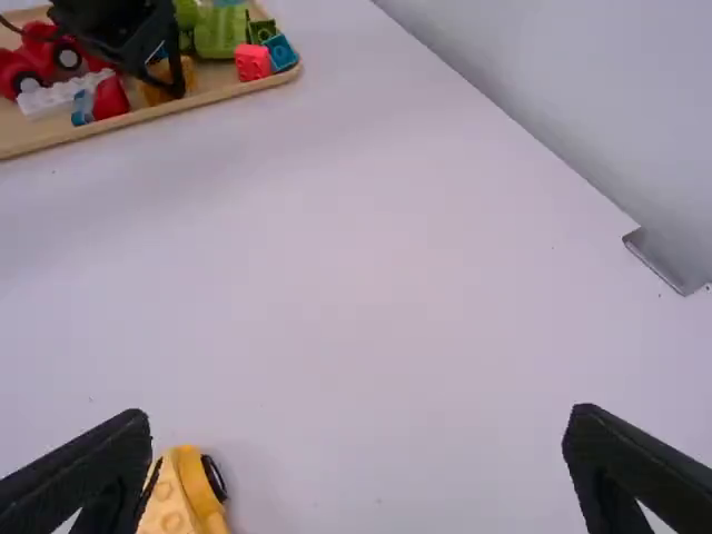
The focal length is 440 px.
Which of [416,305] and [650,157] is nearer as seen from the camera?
[416,305]

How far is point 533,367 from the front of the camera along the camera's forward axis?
297mm

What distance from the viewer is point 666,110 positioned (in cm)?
34.5

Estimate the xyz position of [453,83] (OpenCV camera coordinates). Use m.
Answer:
(0.108, -0.213, 0.491)

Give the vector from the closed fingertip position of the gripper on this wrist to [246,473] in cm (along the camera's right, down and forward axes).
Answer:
(-6.5, 8.3, 15.8)

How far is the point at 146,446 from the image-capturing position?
0.094 meters

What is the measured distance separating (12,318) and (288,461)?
0.734ft

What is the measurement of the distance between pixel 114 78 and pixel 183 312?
0.880 ft

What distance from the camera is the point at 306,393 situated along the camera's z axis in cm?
28.2

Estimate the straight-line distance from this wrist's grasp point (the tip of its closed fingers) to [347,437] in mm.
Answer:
184

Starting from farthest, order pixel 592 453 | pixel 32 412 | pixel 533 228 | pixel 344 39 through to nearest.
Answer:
pixel 344 39 → pixel 533 228 → pixel 32 412 → pixel 592 453

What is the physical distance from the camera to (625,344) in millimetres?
309

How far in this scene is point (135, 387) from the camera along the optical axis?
280 millimetres

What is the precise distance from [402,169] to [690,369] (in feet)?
0.891

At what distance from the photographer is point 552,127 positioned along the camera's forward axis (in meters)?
0.445

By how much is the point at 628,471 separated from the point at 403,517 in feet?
0.654

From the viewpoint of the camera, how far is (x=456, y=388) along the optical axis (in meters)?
0.287

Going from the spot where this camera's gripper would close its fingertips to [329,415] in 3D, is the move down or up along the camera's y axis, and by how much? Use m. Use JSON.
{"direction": "down", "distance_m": 0.055}

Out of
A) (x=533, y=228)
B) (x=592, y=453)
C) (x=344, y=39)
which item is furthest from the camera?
(x=344, y=39)

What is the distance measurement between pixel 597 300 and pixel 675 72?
18.4cm

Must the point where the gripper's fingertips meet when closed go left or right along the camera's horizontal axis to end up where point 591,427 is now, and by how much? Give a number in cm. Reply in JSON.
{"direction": "right", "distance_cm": 4.5}

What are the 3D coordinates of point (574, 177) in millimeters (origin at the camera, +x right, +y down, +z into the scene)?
(205, -90, 410)

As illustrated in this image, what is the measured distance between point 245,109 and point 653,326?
0.416 meters

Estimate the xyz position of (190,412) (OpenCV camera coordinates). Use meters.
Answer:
(-0.105, 0.088, 0.272)

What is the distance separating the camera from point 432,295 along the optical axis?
1.075 feet

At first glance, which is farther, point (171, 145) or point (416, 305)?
point (171, 145)
